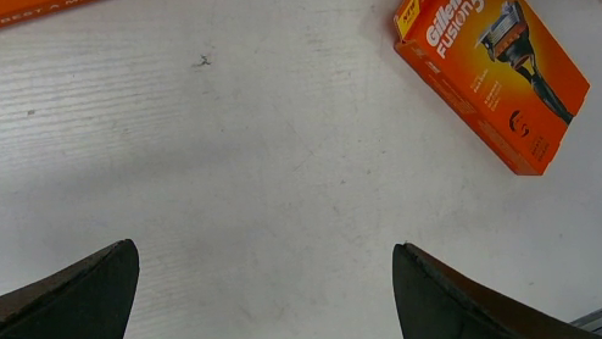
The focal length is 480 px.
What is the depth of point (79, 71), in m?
0.280
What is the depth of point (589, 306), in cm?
49.1
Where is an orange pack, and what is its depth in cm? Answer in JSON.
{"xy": [473, 38], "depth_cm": 36.6}
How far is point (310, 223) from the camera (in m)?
0.350
